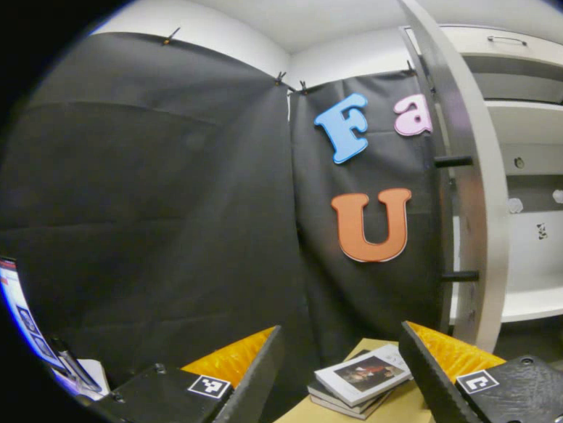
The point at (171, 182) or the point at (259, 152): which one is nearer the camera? Should be the point at (171, 182).
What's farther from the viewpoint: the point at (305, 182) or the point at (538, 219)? My answer is the point at (305, 182).
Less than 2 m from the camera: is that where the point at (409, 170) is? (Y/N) Y
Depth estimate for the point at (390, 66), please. 0.861 m.
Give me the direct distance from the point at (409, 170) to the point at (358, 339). It comes to 0.869 m.
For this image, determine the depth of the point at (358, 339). The camera is 0.859 m from the point at (358, 339).
